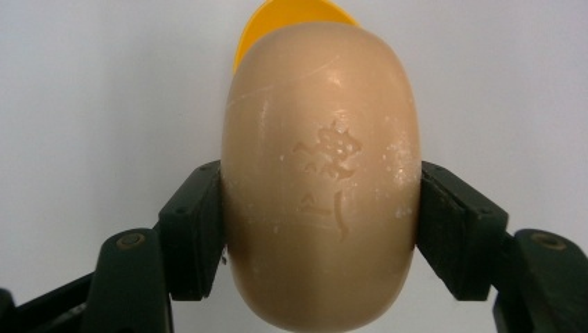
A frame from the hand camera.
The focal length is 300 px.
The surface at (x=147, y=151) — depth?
The surface at (x=147, y=151) sits about 18.4 centimeters away.
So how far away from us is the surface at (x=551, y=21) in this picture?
The camera is 20.7 centimeters from the surface at (x=551, y=21).
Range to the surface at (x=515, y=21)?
Depth: 20.5 centimeters.
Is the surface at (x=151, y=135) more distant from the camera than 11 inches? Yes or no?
no
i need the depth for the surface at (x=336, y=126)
Somewhere near 7.4 centimeters.
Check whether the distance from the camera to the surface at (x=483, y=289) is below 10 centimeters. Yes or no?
yes
